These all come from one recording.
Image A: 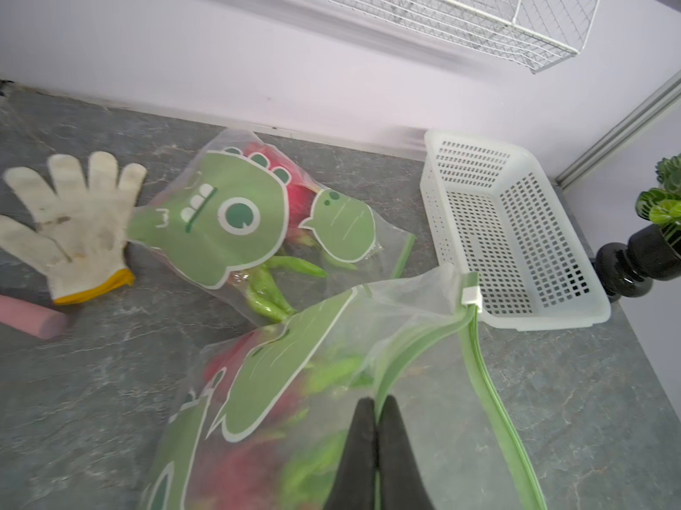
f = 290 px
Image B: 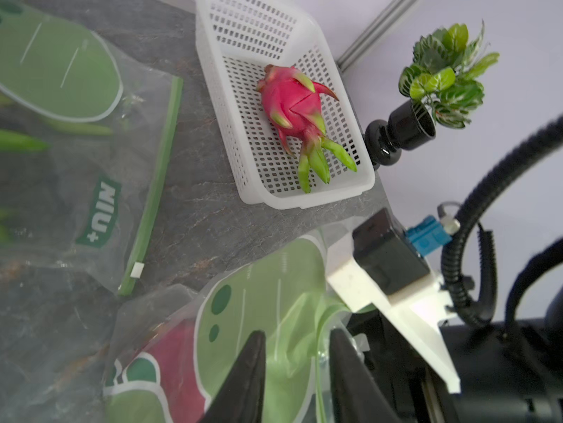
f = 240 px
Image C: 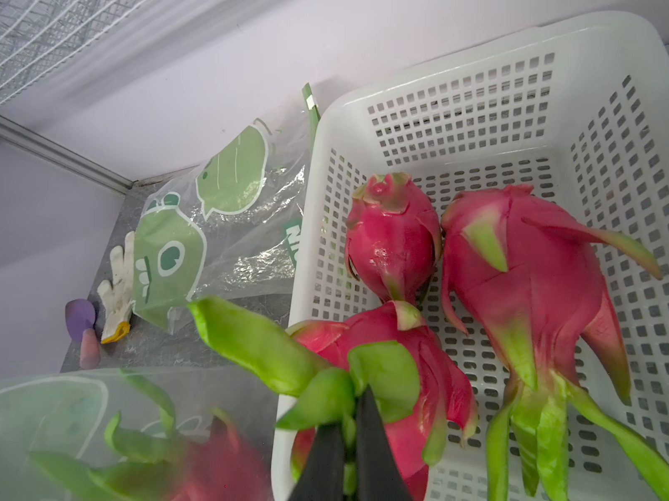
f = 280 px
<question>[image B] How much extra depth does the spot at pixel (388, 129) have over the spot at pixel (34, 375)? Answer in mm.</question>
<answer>Roughly 277 mm.</answer>
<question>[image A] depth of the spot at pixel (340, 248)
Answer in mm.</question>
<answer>Roughly 392 mm.</answer>
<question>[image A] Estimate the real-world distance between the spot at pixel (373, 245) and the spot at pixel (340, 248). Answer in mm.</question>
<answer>Roughly 59 mm.</answer>
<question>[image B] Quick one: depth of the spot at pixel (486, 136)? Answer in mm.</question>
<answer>Roughly 506 mm.</answer>
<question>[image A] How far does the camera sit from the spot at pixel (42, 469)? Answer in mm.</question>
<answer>Roughly 295 mm.</answer>
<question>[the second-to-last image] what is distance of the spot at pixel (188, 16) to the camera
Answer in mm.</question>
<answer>Roughly 427 mm.</answer>
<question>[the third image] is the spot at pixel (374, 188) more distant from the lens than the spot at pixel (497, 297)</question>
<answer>Yes.</answer>
